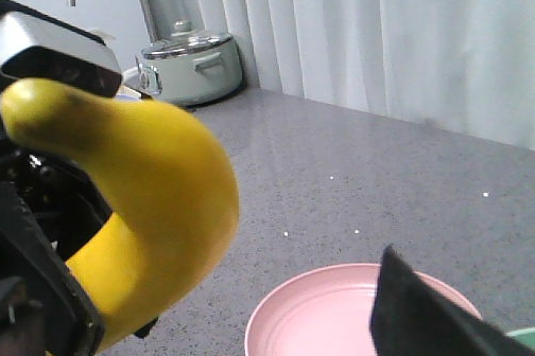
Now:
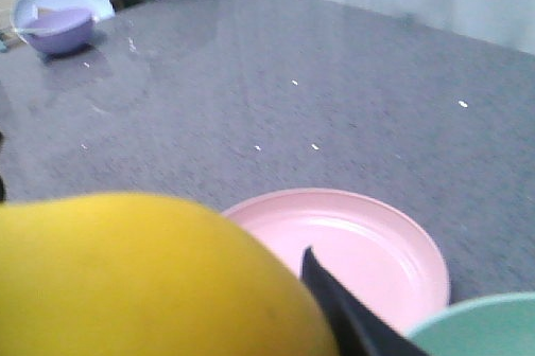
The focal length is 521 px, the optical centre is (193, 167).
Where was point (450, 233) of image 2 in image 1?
[487, 302]
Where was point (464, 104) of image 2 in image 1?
[487, 195]
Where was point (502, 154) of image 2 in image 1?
[526, 236]
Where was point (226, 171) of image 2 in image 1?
[278, 252]
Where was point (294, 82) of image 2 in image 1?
[331, 177]
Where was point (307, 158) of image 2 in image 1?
[350, 240]
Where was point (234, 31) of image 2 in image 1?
[271, 135]
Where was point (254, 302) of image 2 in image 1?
moved
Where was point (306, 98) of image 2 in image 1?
[343, 190]
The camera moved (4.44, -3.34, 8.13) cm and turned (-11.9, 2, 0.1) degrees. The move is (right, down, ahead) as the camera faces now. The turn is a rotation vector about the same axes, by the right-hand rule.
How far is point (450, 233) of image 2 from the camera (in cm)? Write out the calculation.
Match in image 1: (487, 302)
Lens distortion: small
With the camera's turn undone = (487, 302) rotated by (11.9, -2, -0.1) degrees = (455, 189)
Parallax in y = 189 − 233 = -44 px
Pixels from centre = 189 − 167 = 22 px
Depth = (focal length × move down − pixels from centre × move ahead) ÷ parallax = (521 × (-3.34) − 22 × 8.13) ÷ (-44) = (-1740.14 − 178.86) ÷ (-44) = -1919 ÷ (-44) = 43.6 cm
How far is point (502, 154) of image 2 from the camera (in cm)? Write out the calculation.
Match in image 1: (526, 236)
Lens distortion: small
With the camera's turn undone = (526, 236) rotated by (11.9, -2, -0.1) degrees = (499, 126)
Parallax in y = 126 − 154 = -28 px
Pixels from centre = 126 − 167 = -41 px
Depth = (focal length × move down − pixels from centre × move ahead) ÷ parallax = (521 × (-3.34) − (-41) × 8.13) ÷ (-28) = (-1740.14 − (-333.33)) ÷ (-28) = -1406.81 ÷ (-28) = 50.2 cm
